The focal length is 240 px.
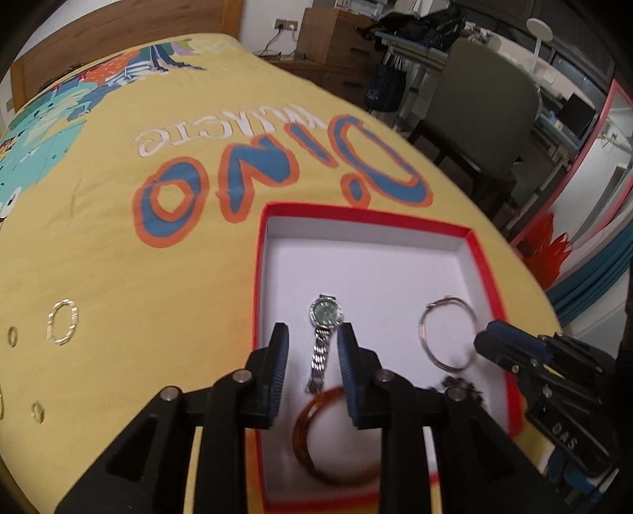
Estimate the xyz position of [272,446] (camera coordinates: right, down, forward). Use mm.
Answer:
(-25, 109, 116)

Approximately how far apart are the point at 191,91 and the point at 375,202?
1.543 feet

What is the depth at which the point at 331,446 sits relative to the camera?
0.404 feet

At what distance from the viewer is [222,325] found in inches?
6.04

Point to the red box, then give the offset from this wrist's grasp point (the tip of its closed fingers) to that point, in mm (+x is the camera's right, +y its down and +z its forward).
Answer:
(485, 276), offset (162, -25, 57)

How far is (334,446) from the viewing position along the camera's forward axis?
12.3 cm

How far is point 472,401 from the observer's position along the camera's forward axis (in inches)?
2.31

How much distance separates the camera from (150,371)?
0.401 ft

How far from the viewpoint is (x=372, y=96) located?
120.6 centimetres

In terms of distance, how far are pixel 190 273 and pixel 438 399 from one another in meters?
0.173

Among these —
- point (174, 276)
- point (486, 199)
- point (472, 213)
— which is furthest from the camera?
point (486, 199)

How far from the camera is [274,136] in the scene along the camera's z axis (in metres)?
0.278

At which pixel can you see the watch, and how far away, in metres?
[325, 341], 0.161 metres

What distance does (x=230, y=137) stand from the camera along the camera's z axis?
265mm

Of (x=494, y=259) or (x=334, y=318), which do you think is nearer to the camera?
(x=334, y=318)

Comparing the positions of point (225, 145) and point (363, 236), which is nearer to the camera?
point (363, 236)

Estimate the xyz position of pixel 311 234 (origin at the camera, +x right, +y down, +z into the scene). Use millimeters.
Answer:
(-2, -27, 200)

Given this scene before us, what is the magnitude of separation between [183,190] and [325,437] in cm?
23.9

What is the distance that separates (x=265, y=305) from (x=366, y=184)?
0.172 meters
